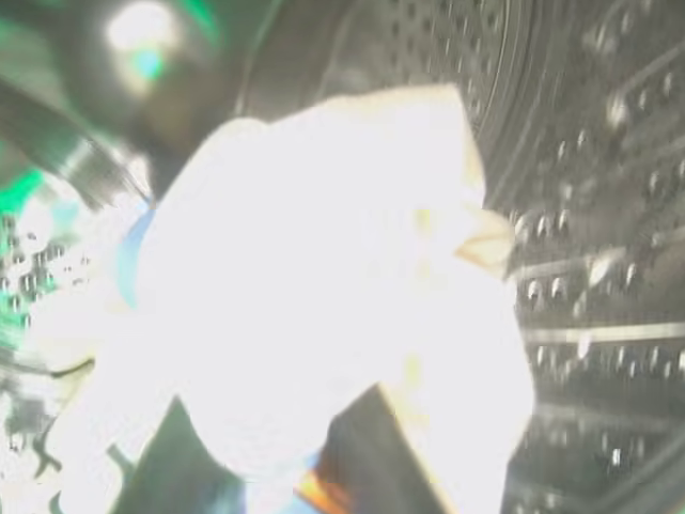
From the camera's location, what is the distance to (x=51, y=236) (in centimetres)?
32.7

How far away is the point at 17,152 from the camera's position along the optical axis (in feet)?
0.989

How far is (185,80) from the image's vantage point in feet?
1.009

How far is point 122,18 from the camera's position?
28.5cm

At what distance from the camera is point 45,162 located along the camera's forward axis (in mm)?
306

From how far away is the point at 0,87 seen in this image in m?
0.283

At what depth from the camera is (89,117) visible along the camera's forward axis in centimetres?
29.7

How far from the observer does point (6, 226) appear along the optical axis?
12.63 inches

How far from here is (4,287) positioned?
333mm
